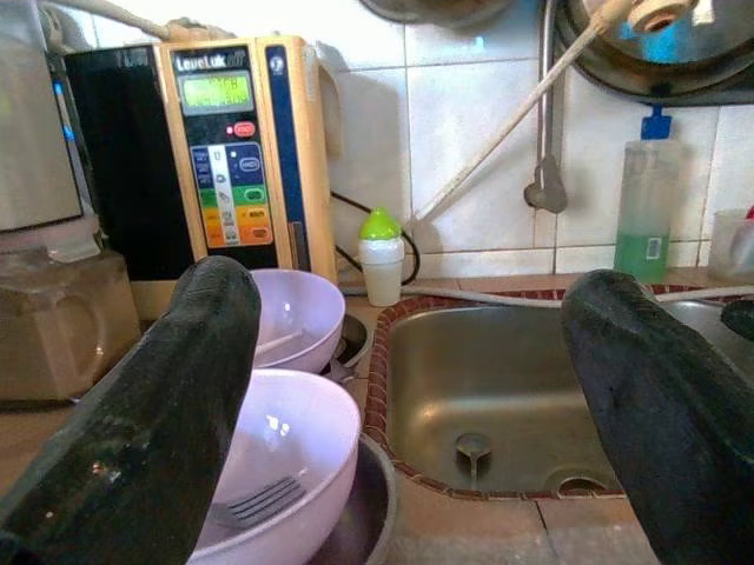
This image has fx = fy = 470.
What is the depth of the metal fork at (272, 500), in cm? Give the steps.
Actual span ≈ 4.7 cm
Opposite edges: (214, 521), (304, 489)
Span in the image = √((304 − 214)² + (521 − 489)²) = 96 px
Depth = focal length × actual span ÷ span in the image = 470 × 4.7 ÷ 96 = 23.0 cm
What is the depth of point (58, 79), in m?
0.40
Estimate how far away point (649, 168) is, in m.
0.56
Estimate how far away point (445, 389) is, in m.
0.59
